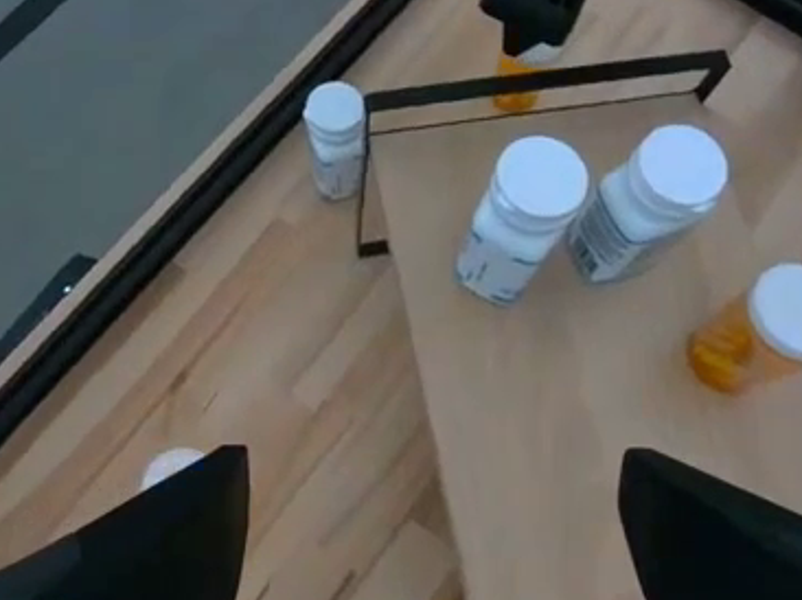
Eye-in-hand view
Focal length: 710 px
If this photo were rotated 180 degrees, which would then sit nearer the top edge, the white cap seen at [800, 301] or the white bottle seen at [533, 202]? the white cap
If this image were mirrored left-to-right, would the white bottle seen at [533, 202] then be to the right or left of the white cap seen at [800, 301]? right
If I tell you to grab whichever is farther left in the image, which do you take, the white bottle seen at [533, 202] or the white cap seen at [800, 301]? the white bottle
